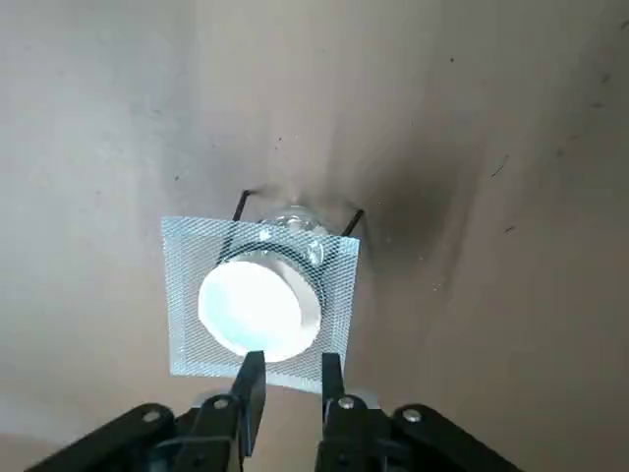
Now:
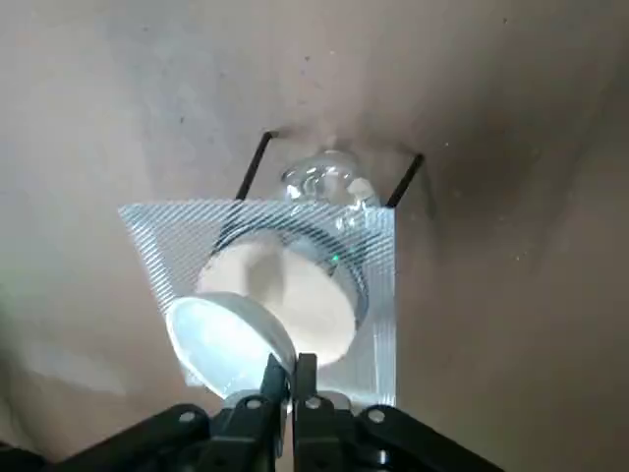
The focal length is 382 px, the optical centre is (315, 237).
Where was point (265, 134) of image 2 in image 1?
[244, 192]
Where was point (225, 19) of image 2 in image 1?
[221, 108]
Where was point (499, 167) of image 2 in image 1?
[416, 220]
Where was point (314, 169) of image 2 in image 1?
[282, 217]
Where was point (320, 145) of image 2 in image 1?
[287, 201]
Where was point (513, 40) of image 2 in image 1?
[418, 136]
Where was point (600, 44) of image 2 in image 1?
[470, 142]
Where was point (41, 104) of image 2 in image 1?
[51, 160]
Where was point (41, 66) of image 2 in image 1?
[60, 131]
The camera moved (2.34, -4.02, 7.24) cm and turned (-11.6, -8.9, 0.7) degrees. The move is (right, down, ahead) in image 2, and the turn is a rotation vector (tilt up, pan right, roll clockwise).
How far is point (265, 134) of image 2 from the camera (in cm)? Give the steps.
Match in image 1: (244, 192)
Lens distortion: small
With the camera's turn undone = (244, 192) rotated by (11.6, 8.9, -0.7) degrees = (301, 112)
Parallax in x = 301 − 265 = 36 px
Pixels from centre = 301 − 315 = -14 px
Depth = (focal length × move right − pixels from centre × move ahead) ÷ parallax = (382 × 2.34 − (-14) × 7.24) ÷ 36 = (893.88 − (-101.36)) ÷ 36 = 995.24 ÷ 36 = 27.6 cm
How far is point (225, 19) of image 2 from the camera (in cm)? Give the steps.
Match in image 1: (221, 108)
Lens distortion: small
With the camera's turn undone = (221, 108) rotated by (11.6, 8.9, -0.7) degrees = (274, 20)
Parallax in x = 274 − 225 = 49 px
Pixels from centre = 274 − 315 = -41 px
Depth = (focal length × move right − pixels from centre × move ahead) ÷ parallax = (382 × 2.34 − (-41) × 7.24) ÷ 49 = (893.88 − (-296.84)) ÷ 49 = 1190.72 ÷ 49 = 24.3 cm
